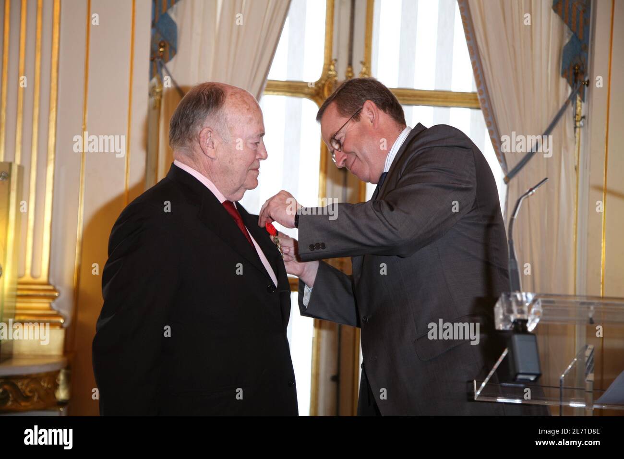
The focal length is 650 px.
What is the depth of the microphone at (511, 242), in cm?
161.6
